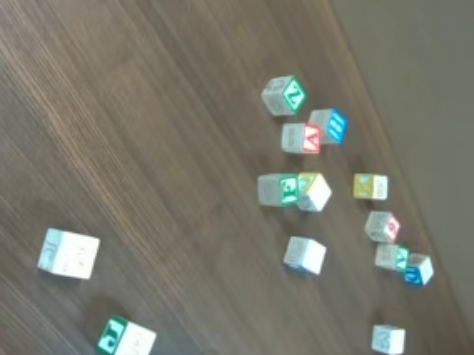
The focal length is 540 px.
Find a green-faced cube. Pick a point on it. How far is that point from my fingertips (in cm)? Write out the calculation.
Where the fingertips would meet: pixel (239, 319), depth ≈ 9.5 cm
Green-faced cube: pixel (282, 94), depth ≈ 54.9 cm
Ahead = object depth - fingertip depth = 54.9 - 9.5 = 45.4 cm
Right of the fingertips ≈ 4.0 cm
Down from the fingertips ≈ -6.8 cm
Total distance = √(ahead² + right² + down²) = √(45.4² + 4.0² + (-6.8)²) = 46.1 cm
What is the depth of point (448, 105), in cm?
64.2
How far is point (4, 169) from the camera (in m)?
0.386
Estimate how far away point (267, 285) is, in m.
0.563
